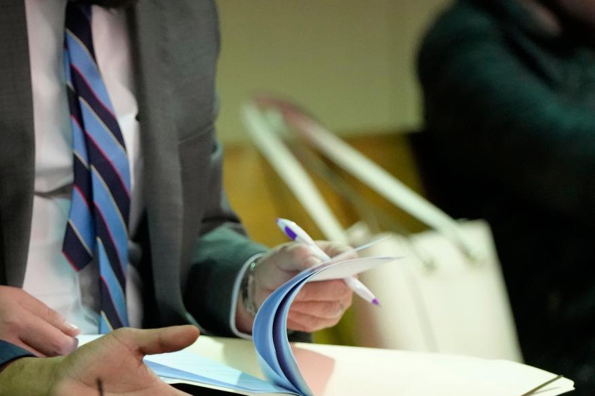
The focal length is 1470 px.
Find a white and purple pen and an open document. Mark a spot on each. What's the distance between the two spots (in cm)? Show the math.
White and purple pen: at (324, 257), depth ~ 143.3 cm
Open document: at (364, 387), depth ~ 139.4 cm
Gap across the image ~ 12.9 cm
Depth gap = 143.3 - 139.4 = 3.9 cm
Total distance = sqrt(gap across the image**2 + depth gap**2) = sqrt(12.9**2 + 3.9**2) = 13.5 cm
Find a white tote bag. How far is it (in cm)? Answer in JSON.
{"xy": [426, 273], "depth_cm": 205.1}
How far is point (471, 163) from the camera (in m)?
2.292
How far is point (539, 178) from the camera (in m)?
2.181
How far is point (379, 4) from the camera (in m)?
2.697
